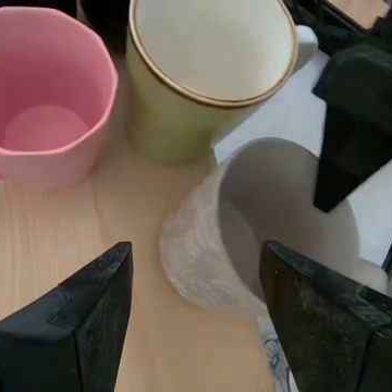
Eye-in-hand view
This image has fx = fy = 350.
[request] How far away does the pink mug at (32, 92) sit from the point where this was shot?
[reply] About 23.6 cm
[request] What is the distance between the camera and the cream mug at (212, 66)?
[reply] About 18.8 cm
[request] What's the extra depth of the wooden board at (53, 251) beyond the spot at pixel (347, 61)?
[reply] About 12.2 cm
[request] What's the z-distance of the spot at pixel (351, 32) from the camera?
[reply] About 56.6 cm
